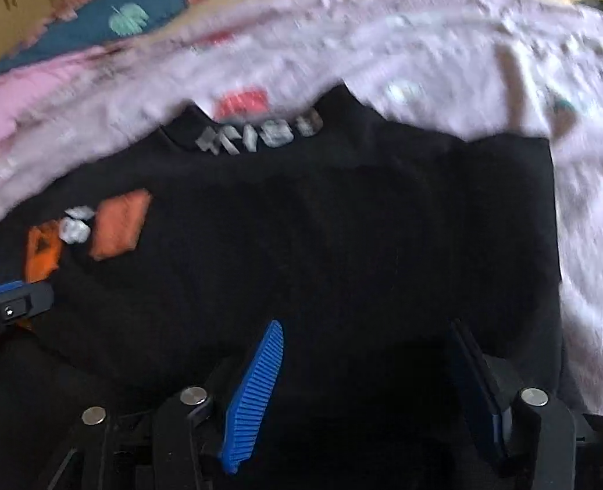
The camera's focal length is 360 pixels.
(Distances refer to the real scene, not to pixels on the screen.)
straight-line distance the point at (x=279, y=78) to the point at (x=366, y=231)	23.4 centimeters
measured depth of the point at (x=366, y=231)	16.9 centimeters
the point at (x=492, y=178) ↔ the point at (x=247, y=469) distance	17.1 centimeters
lens-to-point at (x=95, y=126) distance	37.8 centimeters
farther one between the point at (x=247, y=469) and the point at (x=168, y=336)	the point at (x=168, y=336)
